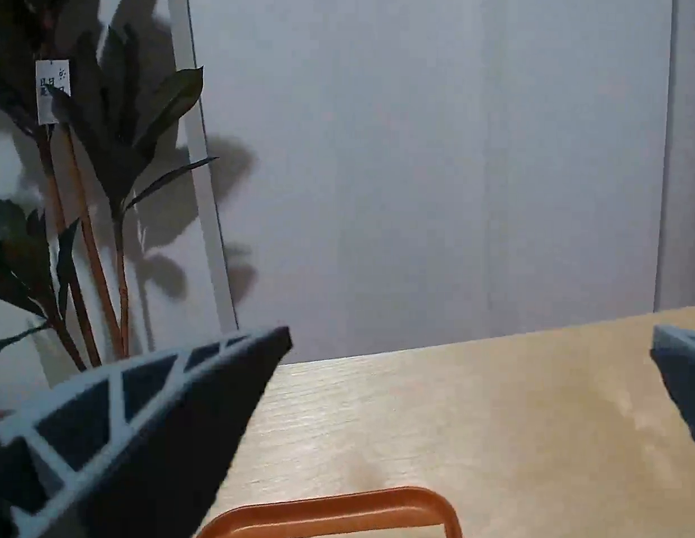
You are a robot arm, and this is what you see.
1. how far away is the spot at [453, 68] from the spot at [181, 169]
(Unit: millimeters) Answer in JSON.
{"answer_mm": 760}
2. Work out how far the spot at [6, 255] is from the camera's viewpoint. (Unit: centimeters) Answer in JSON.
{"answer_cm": 104.9}
